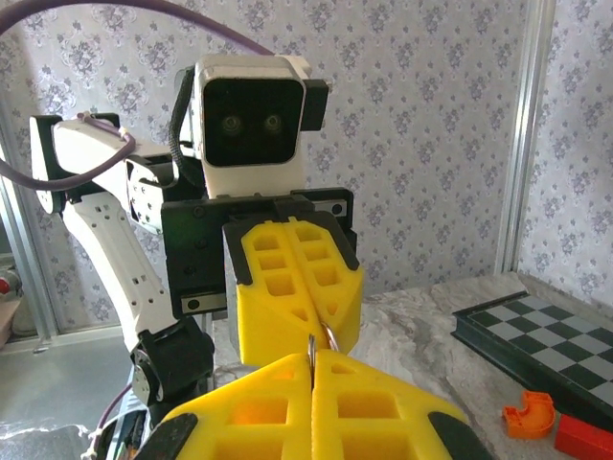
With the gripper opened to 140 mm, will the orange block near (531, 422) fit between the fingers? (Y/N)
Y.
